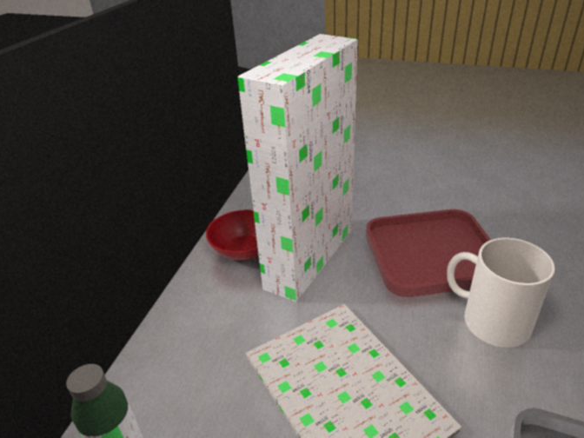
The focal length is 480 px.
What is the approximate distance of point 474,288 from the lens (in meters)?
0.597

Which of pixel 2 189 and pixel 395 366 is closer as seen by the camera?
pixel 395 366

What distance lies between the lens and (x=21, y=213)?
0.901m

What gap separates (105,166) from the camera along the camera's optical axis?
111.0 centimetres

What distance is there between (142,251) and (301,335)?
0.788 metres

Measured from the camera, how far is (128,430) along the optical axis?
47.7 centimetres

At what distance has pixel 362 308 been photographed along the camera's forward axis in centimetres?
67.2

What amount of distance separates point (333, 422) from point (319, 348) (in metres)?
0.104

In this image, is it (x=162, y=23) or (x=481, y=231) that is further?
(x=162, y=23)

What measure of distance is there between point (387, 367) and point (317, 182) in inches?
10.00

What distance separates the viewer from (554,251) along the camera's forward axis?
0.747 m

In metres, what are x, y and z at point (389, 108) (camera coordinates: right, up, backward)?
(0.259, 0.294, -1.244)

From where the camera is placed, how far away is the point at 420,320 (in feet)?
2.123

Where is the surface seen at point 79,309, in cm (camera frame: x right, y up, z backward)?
(-46.3, -19.9, -108.6)

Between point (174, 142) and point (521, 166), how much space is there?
925 mm

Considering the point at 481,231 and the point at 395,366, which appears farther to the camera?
the point at 481,231

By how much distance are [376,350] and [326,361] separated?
0.066 meters

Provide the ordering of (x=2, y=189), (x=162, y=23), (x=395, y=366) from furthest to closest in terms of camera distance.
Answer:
(x=162, y=23) > (x=2, y=189) > (x=395, y=366)

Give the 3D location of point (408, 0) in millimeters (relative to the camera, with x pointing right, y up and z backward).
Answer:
(361, 679, -1454)

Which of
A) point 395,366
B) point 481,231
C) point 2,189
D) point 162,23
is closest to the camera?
point 395,366

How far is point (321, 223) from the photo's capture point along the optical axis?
69.2 cm

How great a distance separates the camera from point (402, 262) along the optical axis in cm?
74.1

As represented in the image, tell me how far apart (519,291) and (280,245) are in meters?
0.304
